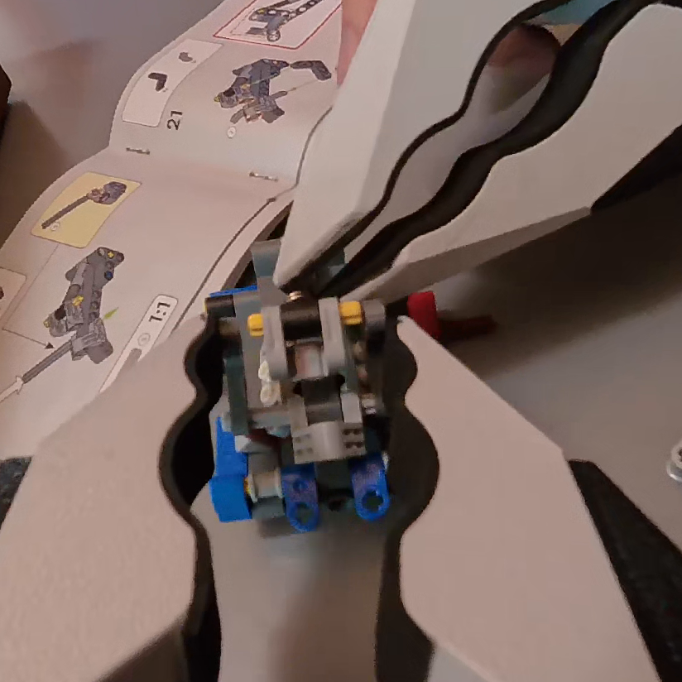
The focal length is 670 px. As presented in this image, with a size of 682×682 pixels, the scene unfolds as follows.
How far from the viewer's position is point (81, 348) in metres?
0.22

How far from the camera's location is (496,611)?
0.237 ft

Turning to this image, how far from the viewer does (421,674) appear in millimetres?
68

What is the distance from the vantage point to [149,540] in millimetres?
78

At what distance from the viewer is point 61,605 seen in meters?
0.07

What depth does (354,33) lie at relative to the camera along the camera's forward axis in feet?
0.56

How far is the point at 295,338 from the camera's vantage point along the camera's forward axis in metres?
0.14

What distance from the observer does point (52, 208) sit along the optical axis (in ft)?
0.84

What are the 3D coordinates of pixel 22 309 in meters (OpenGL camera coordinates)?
(-0.115, 0.009, -0.233)

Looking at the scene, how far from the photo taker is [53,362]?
217mm
